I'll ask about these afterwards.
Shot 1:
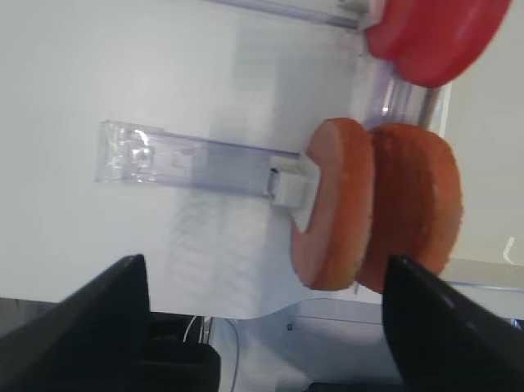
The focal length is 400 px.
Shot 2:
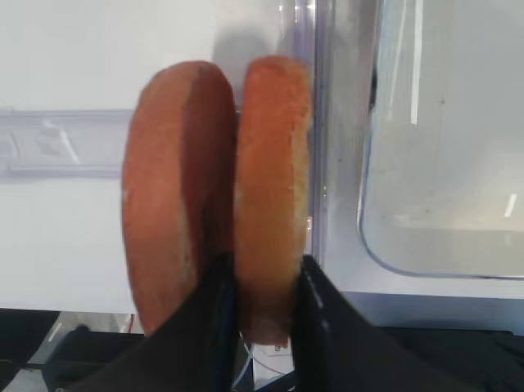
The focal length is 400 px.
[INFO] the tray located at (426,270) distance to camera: 210 millimeters
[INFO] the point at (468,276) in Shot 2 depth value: 206 millimeters
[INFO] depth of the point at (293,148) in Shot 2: 89 millimeters
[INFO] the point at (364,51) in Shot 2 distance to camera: 162 millimeters
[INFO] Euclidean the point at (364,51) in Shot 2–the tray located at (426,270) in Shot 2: 119 millimeters
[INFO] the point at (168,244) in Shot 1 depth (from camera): 277 millimeters
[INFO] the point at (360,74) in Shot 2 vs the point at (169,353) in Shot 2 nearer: the point at (169,353) in Shot 2
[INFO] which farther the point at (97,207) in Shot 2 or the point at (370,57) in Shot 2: the point at (97,207) in Shot 2
